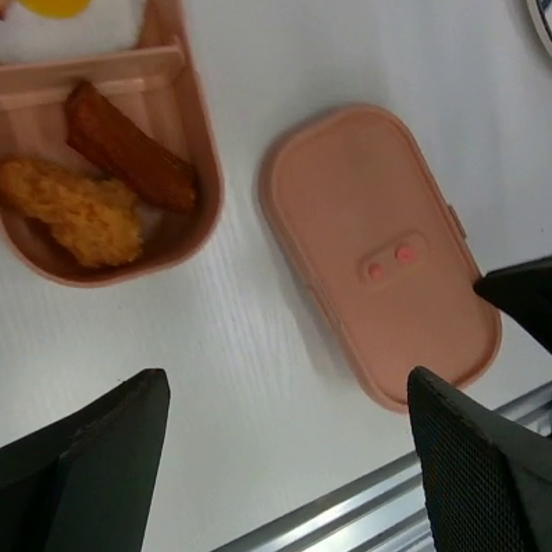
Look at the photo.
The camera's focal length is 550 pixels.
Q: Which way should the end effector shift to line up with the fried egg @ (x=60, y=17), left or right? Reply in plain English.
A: To center on the fried egg @ (x=60, y=17), the arm must translate left.
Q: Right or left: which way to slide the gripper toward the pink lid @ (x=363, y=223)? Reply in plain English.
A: To center on the pink lid @ (x=363, y=223), the arm must translate right.
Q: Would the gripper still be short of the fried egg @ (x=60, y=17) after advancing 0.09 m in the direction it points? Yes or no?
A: yes
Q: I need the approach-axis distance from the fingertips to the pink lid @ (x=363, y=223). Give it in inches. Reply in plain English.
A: The along-axis distance from the fingertips to the pink lid @ (x=363, y=223) works out to 7 in.
